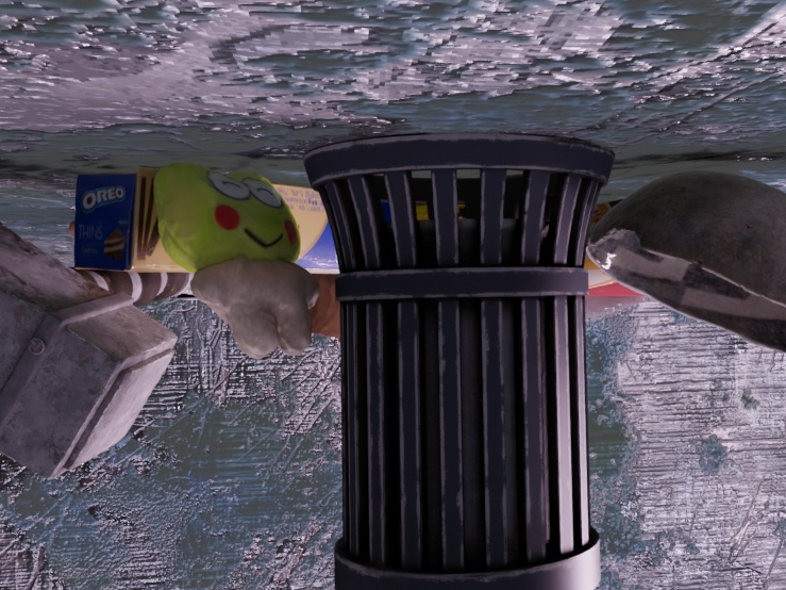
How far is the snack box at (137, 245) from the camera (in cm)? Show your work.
Edges: (71, 225), (331, 227)
Actual size ≈ 16.2 cm
Apparent size = √((331 - 71)² + (227 - 225)²) = 260 px
Focal length ≈ 980 px
Distance from the camera = focal length · actual size / apparent size = 980 · 16.2 / 260 = 61.1 cm
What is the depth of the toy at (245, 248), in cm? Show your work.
Edges: (181, 162), (302, 352)
Actual size ≈ 11.9 cm
Apparent size = √((302 - 181)² + (352 - 162)²) = 225 px
Distance from the camera = focal length · actual size / apparent size = 980 · 11.9 / 225 = 51.8 cm
